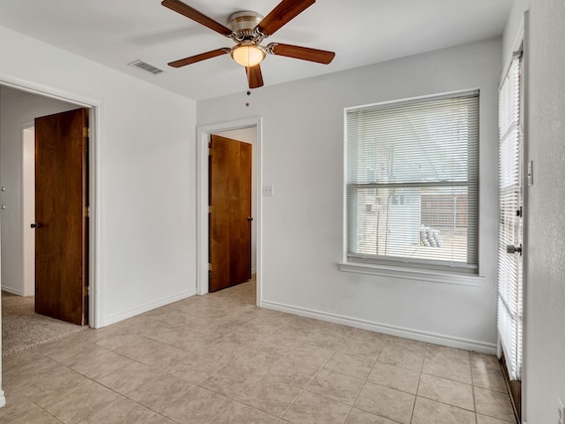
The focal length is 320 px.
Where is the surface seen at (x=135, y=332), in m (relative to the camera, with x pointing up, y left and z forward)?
(-1.14, 1.40, 3.04)

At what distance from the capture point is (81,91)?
9.66ft

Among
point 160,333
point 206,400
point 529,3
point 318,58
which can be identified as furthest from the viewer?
point 160,333

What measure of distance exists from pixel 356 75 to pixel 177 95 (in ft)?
7.06

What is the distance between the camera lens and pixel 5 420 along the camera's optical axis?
1783 millimetres

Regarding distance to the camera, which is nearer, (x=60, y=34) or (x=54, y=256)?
(x=60, y=34)

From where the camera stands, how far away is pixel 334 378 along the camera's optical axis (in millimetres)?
2281

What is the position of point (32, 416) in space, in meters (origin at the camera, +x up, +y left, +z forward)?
(-1.17, 1.43, 1.82)

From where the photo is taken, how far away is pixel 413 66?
2917mm

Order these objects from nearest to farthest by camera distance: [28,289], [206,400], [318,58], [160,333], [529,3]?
[529,3] → [206,400] → [318,58] → [160,333] → [28,289]

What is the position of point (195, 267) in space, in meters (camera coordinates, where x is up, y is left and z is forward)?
(-0.74, 1.16, 4.28)

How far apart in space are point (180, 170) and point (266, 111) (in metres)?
1.30

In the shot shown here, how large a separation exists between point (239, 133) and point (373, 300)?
339 cm

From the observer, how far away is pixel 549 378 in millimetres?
1268

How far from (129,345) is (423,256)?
2702mm

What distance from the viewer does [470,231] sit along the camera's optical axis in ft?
9.07

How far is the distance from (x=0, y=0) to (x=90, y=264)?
218 centimetres

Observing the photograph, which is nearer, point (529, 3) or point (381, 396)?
point (529, 3)

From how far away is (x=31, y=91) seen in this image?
262 centimetres

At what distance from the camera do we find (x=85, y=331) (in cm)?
305

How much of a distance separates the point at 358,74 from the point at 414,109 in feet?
2.09

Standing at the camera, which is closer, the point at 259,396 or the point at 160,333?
the point at 259,396

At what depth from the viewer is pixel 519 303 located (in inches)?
71.9
